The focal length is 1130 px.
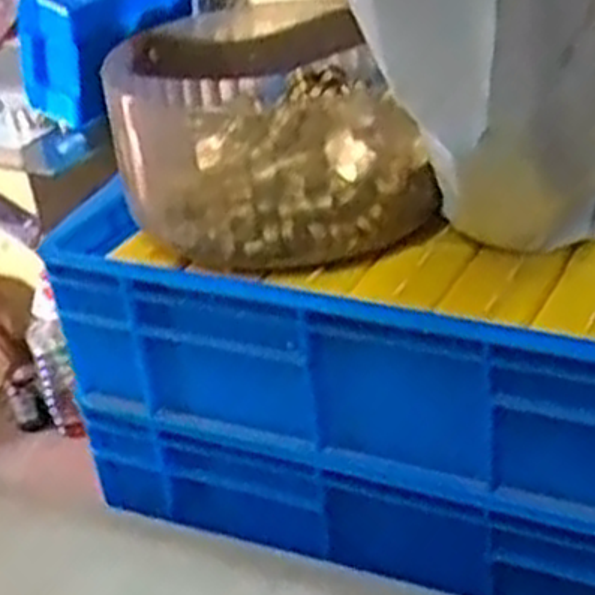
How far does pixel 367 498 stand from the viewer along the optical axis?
672 millimetres

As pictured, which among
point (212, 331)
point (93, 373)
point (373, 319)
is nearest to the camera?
point (373, 319)

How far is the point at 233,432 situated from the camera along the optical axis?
70.0cm

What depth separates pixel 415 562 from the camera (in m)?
0.691

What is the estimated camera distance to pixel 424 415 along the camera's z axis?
0.621 meters

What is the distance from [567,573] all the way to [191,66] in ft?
1.335

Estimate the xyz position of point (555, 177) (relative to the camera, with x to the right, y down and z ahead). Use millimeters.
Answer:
(140, -65, 613)

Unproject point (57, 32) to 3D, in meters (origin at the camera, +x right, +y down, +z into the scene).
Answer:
(-0.431, -0.476, 2.065)

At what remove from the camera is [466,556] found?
66.1 centimetres

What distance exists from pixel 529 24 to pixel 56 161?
5.485 ft

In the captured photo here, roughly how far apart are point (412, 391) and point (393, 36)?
20.7cm

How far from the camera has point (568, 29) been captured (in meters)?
0.562

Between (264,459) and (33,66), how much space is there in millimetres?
1573

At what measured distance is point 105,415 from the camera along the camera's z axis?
0.749 m

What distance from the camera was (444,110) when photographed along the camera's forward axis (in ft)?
1.746

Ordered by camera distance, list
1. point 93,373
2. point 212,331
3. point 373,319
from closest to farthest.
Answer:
point 373,319
point 212,331
point 93,373

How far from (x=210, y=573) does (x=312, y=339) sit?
6.15 inches

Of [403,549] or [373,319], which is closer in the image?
[373,319]

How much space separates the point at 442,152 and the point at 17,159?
1660 millimetres

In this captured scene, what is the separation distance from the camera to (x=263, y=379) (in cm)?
66.7

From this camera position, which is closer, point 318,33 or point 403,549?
point 403,549

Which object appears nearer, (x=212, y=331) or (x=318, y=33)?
(x=212, y=331)

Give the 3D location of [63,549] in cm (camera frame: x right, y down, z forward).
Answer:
(-14.4, 15.6, 69.9)
